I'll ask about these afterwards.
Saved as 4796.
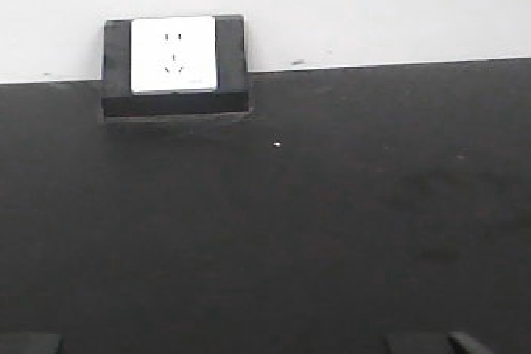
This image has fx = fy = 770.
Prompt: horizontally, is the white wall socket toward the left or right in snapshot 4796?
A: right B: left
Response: B

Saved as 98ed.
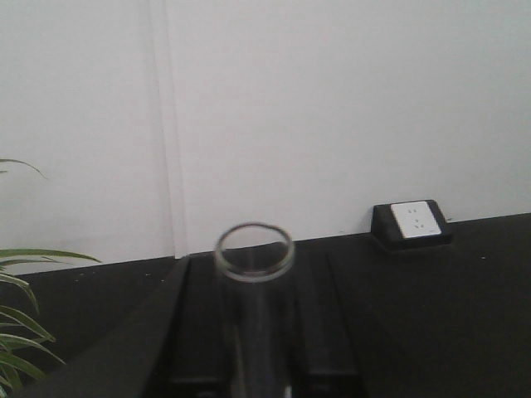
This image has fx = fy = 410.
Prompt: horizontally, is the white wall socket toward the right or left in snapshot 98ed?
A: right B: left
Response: A

